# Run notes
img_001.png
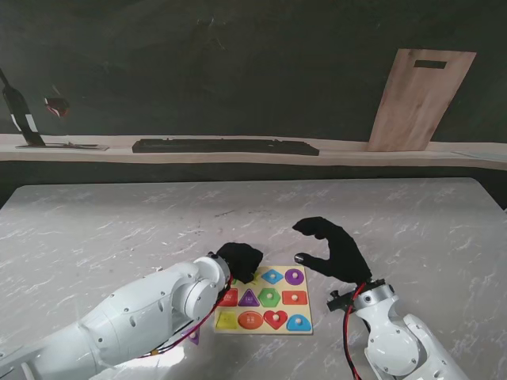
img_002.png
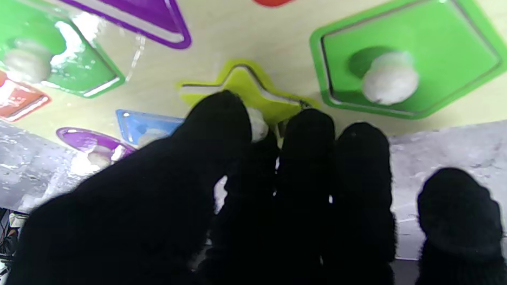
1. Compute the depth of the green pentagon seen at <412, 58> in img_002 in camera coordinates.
0.079 m.
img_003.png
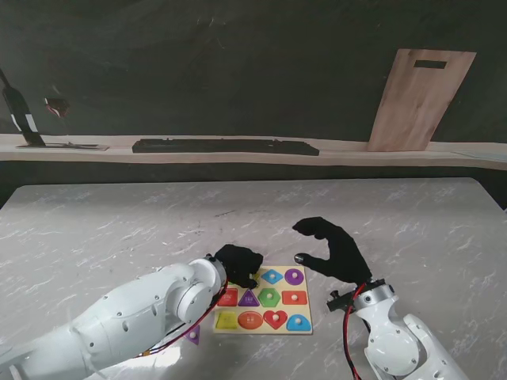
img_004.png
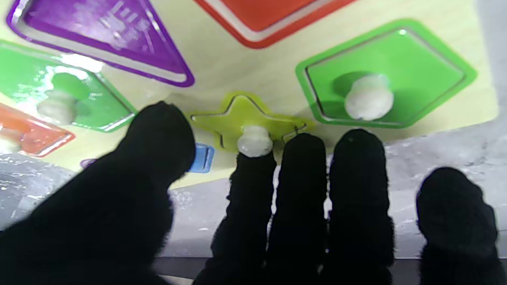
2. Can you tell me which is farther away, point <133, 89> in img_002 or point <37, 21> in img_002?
Point <133, 89> in img_002.
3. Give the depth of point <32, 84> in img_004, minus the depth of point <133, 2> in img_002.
0.034 m.
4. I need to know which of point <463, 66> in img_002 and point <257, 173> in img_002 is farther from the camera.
Point <257, 173> in img_002.
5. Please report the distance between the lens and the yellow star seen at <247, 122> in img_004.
0.119 m.
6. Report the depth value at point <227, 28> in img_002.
0.082 m.
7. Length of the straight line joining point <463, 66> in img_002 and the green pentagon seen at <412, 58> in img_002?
0.014 m.
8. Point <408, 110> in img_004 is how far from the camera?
0.101 m.
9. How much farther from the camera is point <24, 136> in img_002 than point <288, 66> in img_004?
0.105 m.
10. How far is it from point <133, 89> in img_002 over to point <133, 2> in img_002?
0.041 m.
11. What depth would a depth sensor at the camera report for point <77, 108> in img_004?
0.124 m.
